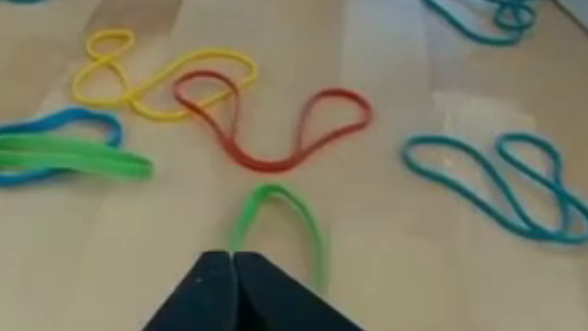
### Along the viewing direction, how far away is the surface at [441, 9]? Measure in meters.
Close to 0.444 m.

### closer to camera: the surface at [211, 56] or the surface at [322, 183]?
The closer one is the surface at [322, 183].

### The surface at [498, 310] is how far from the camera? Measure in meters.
0.274 m from the camera.

